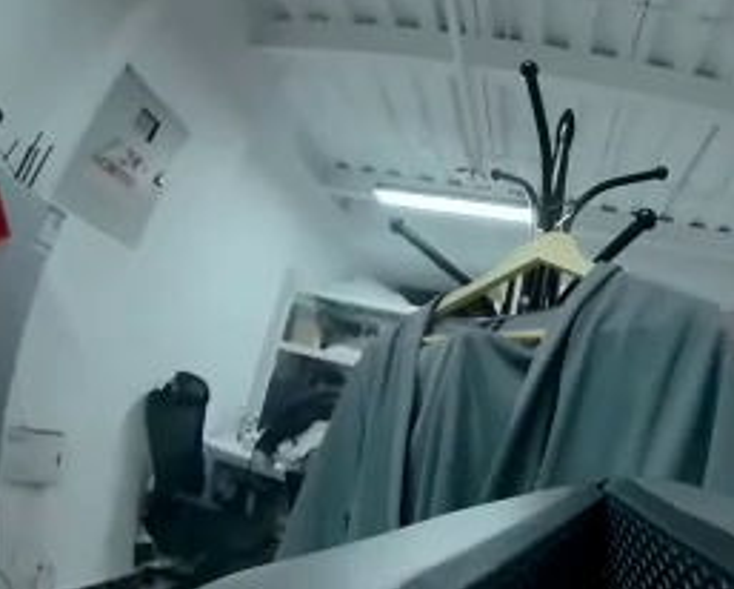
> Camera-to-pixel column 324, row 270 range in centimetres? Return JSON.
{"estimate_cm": 398}
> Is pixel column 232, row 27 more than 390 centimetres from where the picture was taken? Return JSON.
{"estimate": false}
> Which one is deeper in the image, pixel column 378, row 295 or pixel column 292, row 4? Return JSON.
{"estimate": "pixel column 378, row 295"}
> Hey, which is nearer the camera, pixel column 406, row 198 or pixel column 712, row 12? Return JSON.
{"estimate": "pixel column 712, row 12"}
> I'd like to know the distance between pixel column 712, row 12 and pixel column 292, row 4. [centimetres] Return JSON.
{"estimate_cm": 205}
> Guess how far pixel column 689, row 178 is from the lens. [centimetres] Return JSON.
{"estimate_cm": 211}
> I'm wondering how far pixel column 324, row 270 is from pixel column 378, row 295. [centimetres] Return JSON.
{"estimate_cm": 55}
